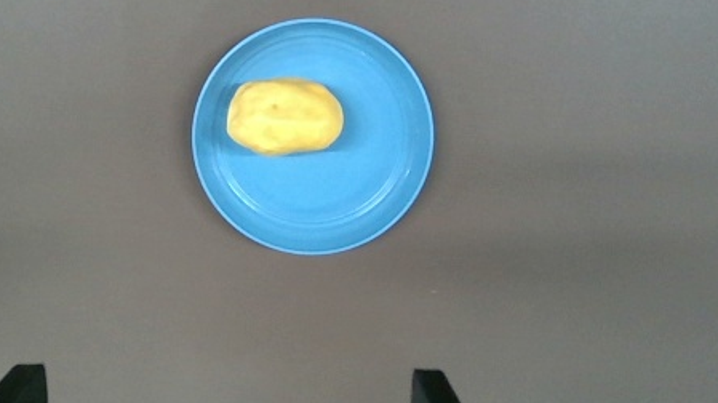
Operator: what correction lines the end effector up with the potato at (283, 115)? horizontal and vertical
Use cm. Answer in a sentence.
Robot: The offset is 2.0 cm right and 5.4 cm up.
Operator: Is the separation between the plate at (368, 186) and the tool tip below 30 cm?
Robot: Nope.
Operator: Does the TCP fall short of the potato at (283, 115) after 50 cm along its heading?
Robot: Nope.
